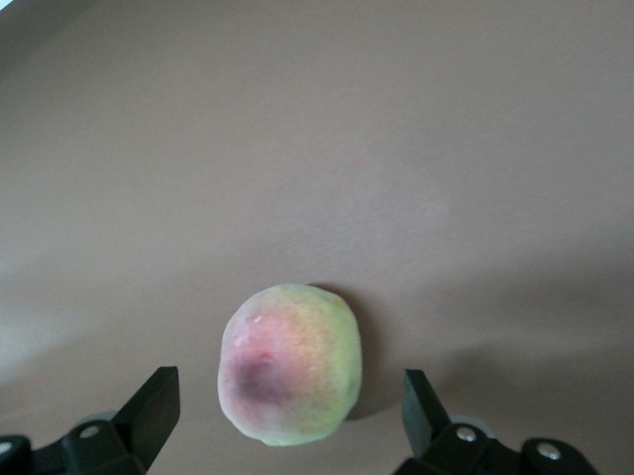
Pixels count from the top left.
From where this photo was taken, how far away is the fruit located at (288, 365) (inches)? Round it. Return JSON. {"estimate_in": 7}
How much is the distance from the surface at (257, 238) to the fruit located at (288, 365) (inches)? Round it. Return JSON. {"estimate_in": 4}
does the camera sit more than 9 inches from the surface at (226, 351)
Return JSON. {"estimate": false}
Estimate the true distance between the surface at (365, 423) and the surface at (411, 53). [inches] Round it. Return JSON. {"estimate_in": 8}
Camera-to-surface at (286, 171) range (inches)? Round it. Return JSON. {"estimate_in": 10}
